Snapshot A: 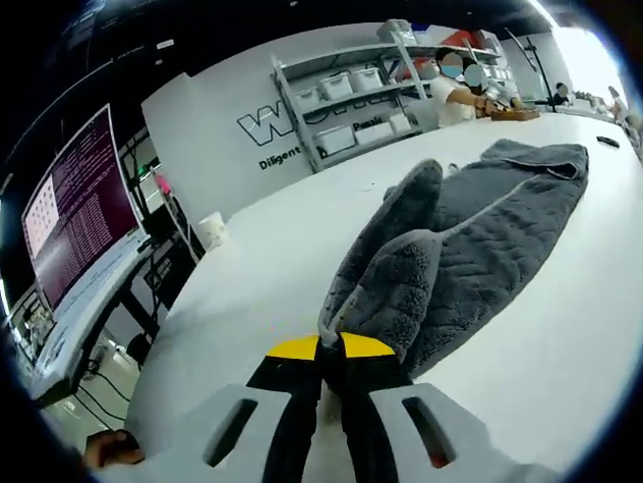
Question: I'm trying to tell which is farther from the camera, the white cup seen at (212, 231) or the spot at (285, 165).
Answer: the spot at (285, 165)

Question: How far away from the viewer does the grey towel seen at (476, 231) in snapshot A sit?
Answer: about 0.17 m

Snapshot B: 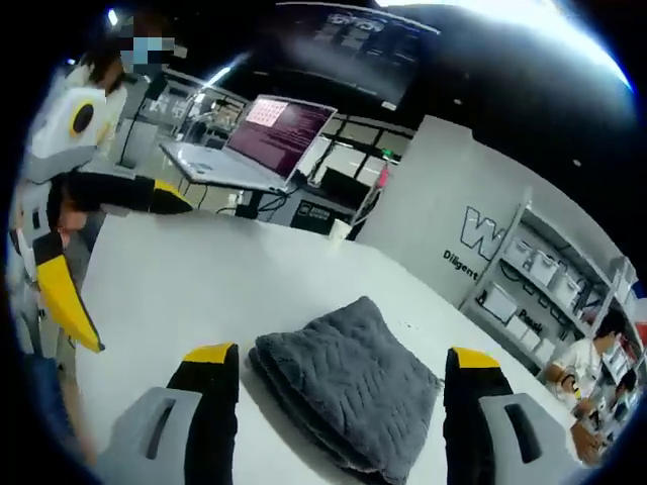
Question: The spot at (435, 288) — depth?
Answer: about 2.52 m

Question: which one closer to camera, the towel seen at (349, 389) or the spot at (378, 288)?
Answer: the towel seen at (349, 389)

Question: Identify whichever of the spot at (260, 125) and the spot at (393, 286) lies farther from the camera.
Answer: the spot at (393, 286)

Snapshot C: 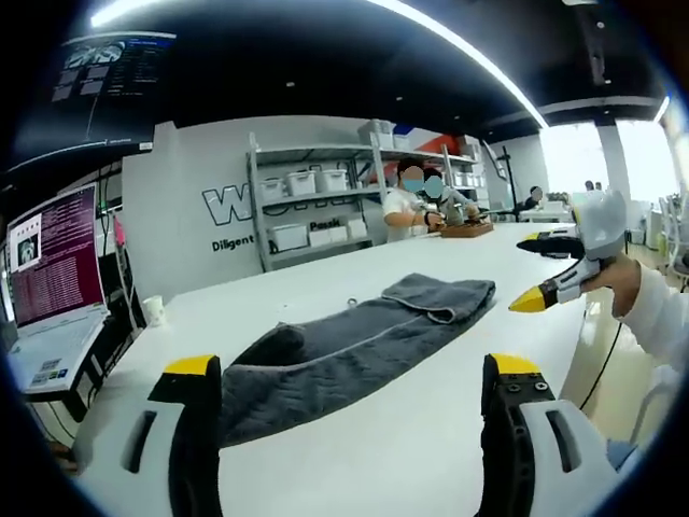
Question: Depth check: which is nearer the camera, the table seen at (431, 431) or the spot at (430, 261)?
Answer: the table seen at (431, 431)

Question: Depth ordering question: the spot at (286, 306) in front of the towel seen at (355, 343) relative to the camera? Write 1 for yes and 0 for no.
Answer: 0

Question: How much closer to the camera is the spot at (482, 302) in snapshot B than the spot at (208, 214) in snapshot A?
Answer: 0.62 m

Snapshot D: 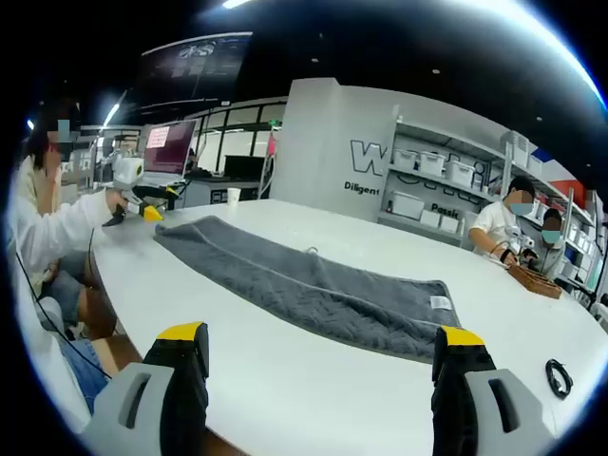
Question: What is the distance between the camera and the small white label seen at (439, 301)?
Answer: about 0.34 m

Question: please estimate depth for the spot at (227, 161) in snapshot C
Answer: about 2.39 m

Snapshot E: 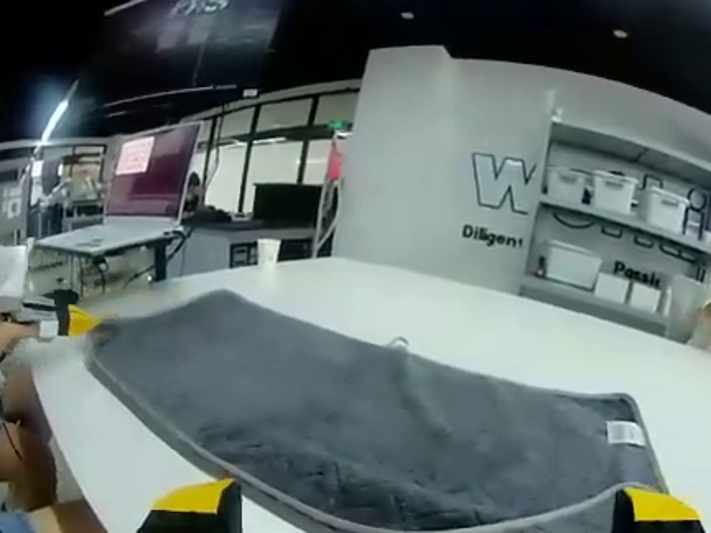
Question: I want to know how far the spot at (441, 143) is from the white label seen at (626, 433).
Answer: about 2.86 m

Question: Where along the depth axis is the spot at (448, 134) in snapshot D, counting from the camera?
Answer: about 1.72 m

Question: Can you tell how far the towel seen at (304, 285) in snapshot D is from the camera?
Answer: about 0.35 m

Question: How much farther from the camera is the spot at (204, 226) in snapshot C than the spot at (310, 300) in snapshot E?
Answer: 1.59 m

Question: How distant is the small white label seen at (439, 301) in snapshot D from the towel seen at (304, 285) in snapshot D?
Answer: about 0.28 m

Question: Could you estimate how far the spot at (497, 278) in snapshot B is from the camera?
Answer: about 2.04 m

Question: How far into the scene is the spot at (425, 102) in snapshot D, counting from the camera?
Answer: about 2.13 m

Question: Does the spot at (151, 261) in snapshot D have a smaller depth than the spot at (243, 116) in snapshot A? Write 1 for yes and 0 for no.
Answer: 1

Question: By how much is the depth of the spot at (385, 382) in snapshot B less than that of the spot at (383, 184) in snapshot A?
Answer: 0.23 m

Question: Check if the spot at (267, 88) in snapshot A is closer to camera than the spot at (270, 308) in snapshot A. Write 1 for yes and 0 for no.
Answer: 0

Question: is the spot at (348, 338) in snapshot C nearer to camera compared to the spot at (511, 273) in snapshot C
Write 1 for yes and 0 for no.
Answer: 1

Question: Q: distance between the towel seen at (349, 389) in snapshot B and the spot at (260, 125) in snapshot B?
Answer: about 0.68 m

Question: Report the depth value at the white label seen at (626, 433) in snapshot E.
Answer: about 0.27 m

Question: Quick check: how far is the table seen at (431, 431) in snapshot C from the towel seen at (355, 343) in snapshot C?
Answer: about 0.20 m

